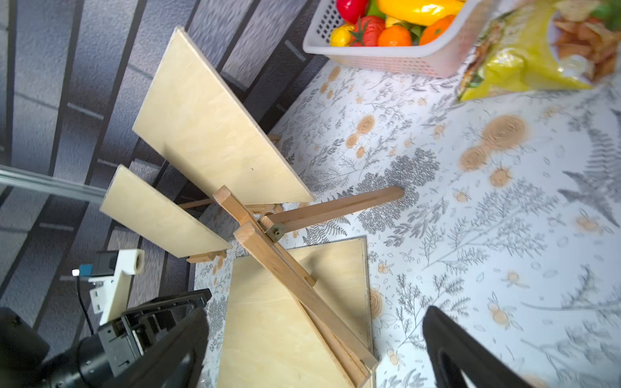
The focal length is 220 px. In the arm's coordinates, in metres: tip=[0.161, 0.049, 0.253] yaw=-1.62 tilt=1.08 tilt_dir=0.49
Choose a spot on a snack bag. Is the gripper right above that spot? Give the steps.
Snack bag: pixel (546, 46)
Where the gripper would land: (457, 304)
Offset right in the picture ≈ 0.142 m
Offset up in the picture ≈ 0.232 m
Picture right, in the arm's axes = (cos(yaw), sin(yaw)) = (cos(-1.62), sin(-1.62)) = (-0.049, -0.999)
Picture up, in the arm's axes = (-sin(yaw), cos(yaw)) = (0.999, -0.049)
Move = offset right × picture right + offset up × picture up = 0.142 × (-0.049, -0.999) + 0.232 × (0.999, -0.049) = (0.225, -0.153) m
Goal = tip + move = (0.161, 0.049) + (0.225, -0.153) = (0.386, -0.104) m
Length of the move = √(0.225² + (-0.153)²) = 0.272 m
Lined up (within 0.02 m)? 0.272 ≥ 0.02, so no
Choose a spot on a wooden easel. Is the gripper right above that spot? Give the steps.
Wooden easel: pixel (257, 236)
Where the gripper would land: (457, 304)
Offset right in the picture ≈ -0.069 m
Offset up in the picture ≈ 0.046 m
Picture right, in the arm's axes = (cos(yaw), sin(yaw)) = (cos(-1.62), sin(-1.62)) = (-0.049, -0.999)
Picture up, in the arm's axes = (-sin(yaw), cos(yaw)) = (0.999, -0.049)
Move = offset right × picture right + offset up × picture up = -0.069 × (-0.049, -0.999) + 0.046 × (0.999, -0.049) = (0.049, 0.067) m
Goal = tip + move = (0.161, 0.049) + (0.049, 0.067) = (0.210, 0.116) m
Length of the move = √(0.049² + 0.067²) = 0.083 m
Lined up (within 0.02 m)? 0.083 ≥ 0.02, so no
